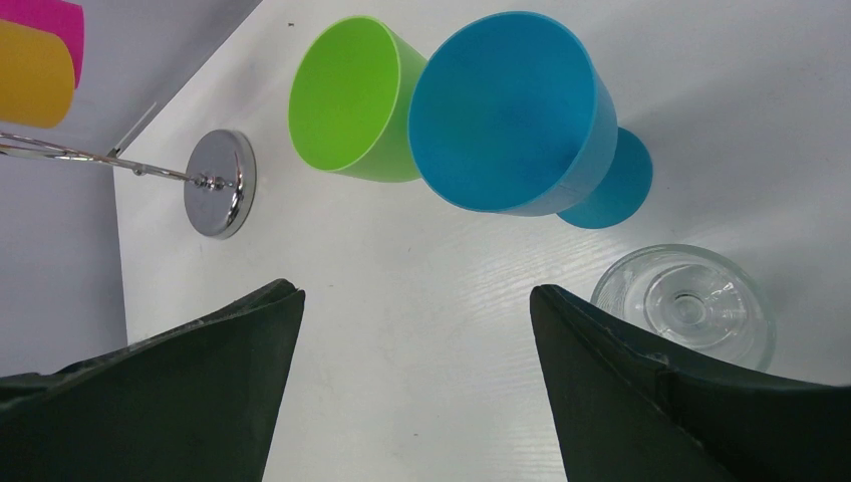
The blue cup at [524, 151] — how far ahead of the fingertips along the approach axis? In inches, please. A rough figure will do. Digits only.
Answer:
5
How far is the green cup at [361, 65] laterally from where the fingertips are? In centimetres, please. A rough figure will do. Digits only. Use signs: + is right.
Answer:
-3
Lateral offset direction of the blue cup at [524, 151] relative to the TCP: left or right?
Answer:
right
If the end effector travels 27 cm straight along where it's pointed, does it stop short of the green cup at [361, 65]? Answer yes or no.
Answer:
No.
